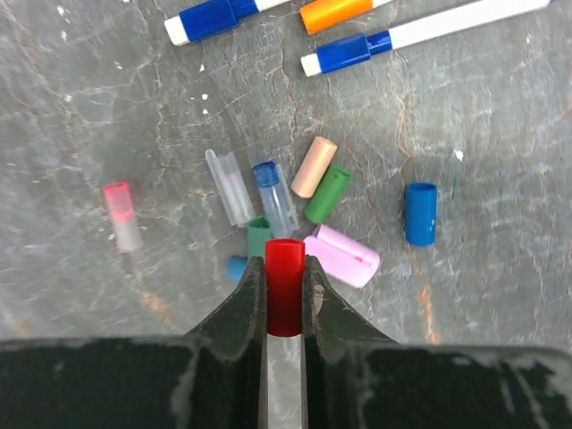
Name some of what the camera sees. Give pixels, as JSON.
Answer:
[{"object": "red pen cap", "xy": [285, 286]}]

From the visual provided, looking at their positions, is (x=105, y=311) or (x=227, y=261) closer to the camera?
(x=227, y=261)

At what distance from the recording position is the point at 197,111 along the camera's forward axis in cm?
19.7

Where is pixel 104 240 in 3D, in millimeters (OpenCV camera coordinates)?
(-109, 16, 232)

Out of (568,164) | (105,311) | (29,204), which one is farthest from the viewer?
(105,311)

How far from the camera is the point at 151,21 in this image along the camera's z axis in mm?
183

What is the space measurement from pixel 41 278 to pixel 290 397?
0.18m

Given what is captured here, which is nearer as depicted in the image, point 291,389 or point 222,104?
point 222,104

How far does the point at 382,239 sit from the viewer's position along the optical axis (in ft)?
0.71

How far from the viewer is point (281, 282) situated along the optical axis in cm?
11.8

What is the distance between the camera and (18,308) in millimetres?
258

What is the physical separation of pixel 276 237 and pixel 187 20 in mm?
114

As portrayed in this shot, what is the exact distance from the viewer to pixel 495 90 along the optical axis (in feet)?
0.60

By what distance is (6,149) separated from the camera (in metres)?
0.21

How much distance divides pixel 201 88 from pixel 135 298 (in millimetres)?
139

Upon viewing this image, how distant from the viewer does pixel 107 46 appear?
18.9 centimetres

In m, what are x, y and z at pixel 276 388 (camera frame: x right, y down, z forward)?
(-0.006, 0.120, 0.266)
